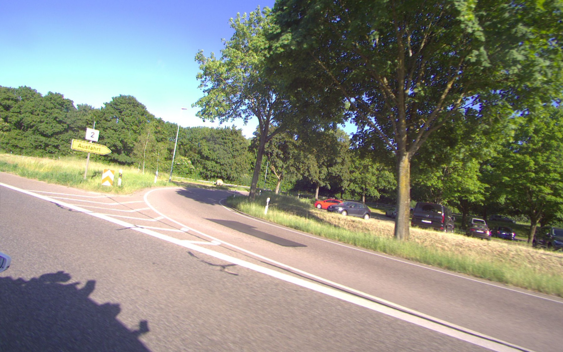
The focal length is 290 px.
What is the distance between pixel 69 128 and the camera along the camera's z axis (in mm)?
66959

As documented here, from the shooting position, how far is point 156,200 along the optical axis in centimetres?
1498

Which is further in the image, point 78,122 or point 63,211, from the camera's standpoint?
point 78,122

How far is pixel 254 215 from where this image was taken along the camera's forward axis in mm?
16569

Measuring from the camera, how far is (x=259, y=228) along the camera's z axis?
11.4 m

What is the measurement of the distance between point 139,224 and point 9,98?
8142 cm

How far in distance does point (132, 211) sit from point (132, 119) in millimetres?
64201

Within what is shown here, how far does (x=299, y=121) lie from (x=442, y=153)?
793 centimetres

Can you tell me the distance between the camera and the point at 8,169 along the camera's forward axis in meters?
18.9

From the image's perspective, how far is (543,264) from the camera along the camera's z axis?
9.64m

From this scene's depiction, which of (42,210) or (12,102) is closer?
(42,210)

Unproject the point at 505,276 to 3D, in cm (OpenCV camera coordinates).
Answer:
(590, 235, 768)

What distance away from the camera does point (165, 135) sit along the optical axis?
2671 inches

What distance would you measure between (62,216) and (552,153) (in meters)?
35.3

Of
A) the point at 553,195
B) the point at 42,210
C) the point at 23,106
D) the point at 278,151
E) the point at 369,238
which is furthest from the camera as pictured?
the point at 23,106

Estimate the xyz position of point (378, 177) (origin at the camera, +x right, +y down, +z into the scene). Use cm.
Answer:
(1785, -122, 5392)

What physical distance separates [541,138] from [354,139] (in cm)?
2344

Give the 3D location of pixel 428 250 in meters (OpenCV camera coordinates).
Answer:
(5.01, 2.22, 9.95)

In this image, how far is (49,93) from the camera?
63389mm

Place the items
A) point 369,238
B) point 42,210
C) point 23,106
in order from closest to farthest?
point 42,210
point 369,238
point 23,106

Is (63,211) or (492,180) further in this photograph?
(492,180)

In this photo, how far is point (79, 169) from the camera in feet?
69.0

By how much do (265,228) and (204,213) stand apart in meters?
3.58
